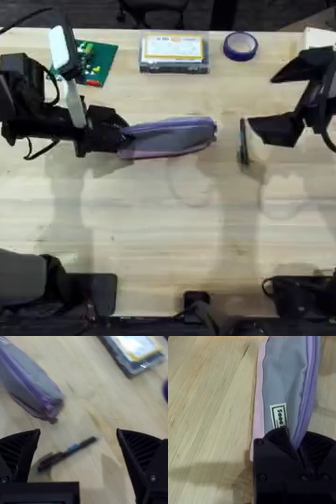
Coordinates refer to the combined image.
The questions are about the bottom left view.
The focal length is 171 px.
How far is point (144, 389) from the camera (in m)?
0.41
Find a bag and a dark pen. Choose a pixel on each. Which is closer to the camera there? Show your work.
Bag: pixel (19, 376), depth ~ 27.7 cm
Dark pen: pixel (65, 454), depth ~ 33.4 cm
Comparison: 27.7 < 33.4
Closer: bag
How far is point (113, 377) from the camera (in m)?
0.41
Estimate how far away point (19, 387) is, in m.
0.29
